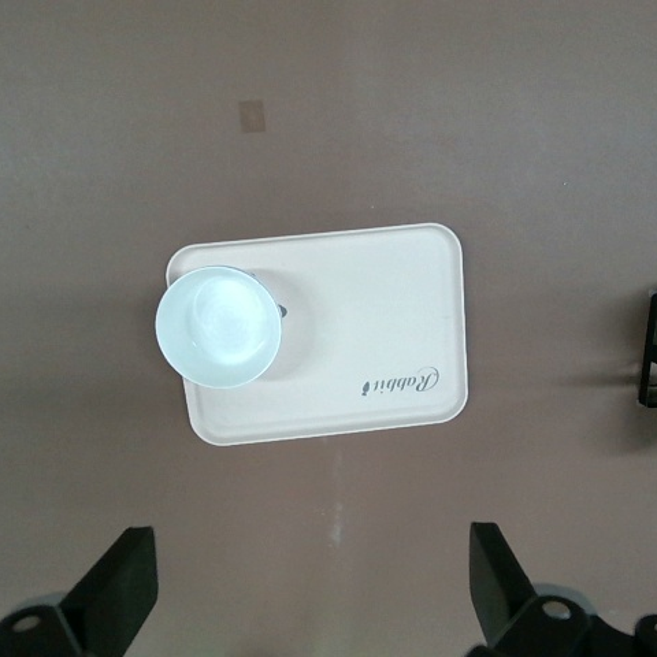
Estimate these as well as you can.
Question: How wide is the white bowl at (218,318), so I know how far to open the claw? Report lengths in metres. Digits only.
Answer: 0.120

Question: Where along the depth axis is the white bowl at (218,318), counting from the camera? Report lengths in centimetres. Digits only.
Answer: 54.6

